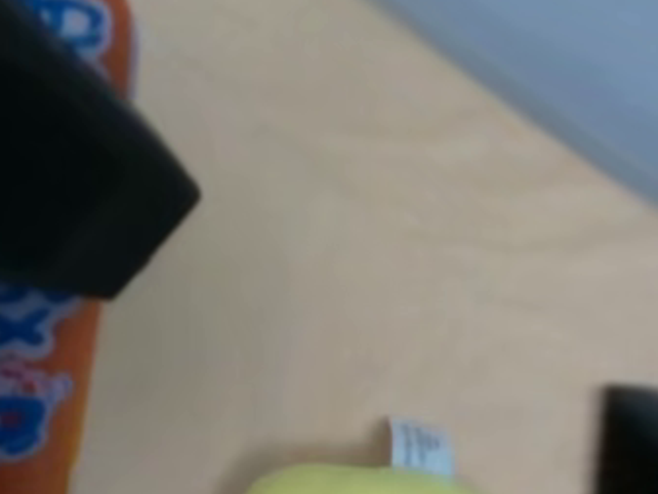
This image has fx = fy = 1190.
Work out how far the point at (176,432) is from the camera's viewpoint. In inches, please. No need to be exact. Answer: Its depth is about 16 inches.
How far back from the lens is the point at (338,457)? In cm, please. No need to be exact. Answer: Approximately 41 centimetres.
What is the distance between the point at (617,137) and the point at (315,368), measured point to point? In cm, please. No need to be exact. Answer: About 17 centimetres, straight-line.
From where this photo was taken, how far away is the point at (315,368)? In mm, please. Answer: It's roughly 422 millimetres from the lens.
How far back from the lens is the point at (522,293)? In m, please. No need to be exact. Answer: 0.45 metres from the camera.
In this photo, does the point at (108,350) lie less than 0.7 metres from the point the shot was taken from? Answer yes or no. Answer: Yes.
